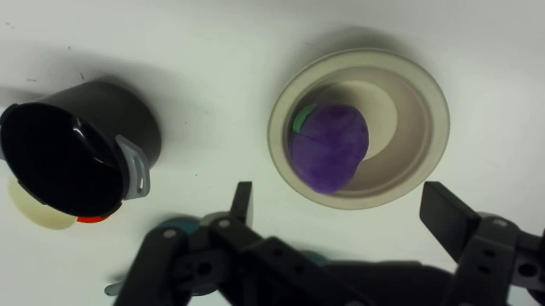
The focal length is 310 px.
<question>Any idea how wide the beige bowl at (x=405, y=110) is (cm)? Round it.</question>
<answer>Close to 16 cm.</answer>
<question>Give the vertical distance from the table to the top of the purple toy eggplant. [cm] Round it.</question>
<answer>It reaches 7 cm.</answer>
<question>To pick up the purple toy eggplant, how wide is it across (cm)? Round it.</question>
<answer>7 cm wide.</answer>
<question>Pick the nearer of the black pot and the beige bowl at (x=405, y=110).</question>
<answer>The beige bowl is closer.</answer>
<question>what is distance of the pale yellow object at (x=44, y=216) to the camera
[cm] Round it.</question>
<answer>Its depth is about 38 cm.</answer>
